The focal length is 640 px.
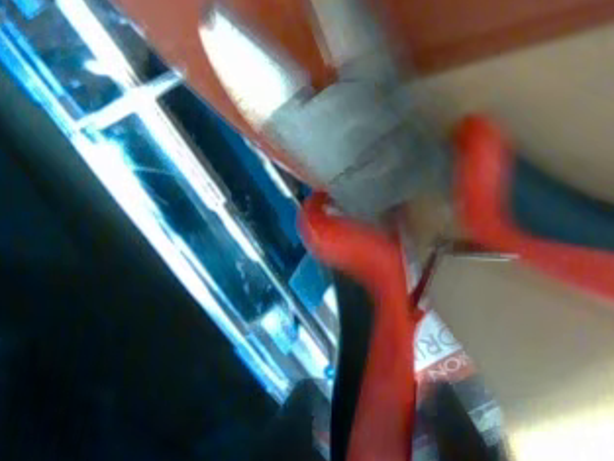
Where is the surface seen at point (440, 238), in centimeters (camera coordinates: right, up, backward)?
(1.7, -0.1, -7.9)

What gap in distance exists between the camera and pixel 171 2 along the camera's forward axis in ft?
0.23

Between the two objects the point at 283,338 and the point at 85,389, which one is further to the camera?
the point at 85,389

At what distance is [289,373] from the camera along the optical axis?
0.12 metres

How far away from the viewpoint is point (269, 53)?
0.07 m

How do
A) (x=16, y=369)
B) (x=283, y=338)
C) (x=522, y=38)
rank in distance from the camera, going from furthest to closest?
(x=16, y=369), (x=283, y=338), (x=522, y=38)

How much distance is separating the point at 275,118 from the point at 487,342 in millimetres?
42

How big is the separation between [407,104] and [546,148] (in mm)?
18

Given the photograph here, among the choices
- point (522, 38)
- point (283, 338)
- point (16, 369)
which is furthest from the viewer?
point (16, 369)

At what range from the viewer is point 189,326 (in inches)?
5.74

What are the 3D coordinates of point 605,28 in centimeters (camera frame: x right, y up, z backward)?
(3.3, 2.3, -6.7)

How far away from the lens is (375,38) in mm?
69

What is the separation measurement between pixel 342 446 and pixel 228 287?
38mm

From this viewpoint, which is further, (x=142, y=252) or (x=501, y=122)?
(x=142, y=252)

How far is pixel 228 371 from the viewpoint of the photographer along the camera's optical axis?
0.15m

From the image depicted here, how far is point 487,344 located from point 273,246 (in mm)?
41

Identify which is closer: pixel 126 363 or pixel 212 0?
pixel 212 0

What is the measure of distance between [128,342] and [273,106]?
0.09m

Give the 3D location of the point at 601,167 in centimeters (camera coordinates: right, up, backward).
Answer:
(3.6, 0.8, -7.4)

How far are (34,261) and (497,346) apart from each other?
0.09m

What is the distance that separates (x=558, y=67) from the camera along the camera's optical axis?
0.225 ft

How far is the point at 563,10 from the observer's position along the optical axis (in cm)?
6.8

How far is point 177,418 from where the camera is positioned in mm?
160
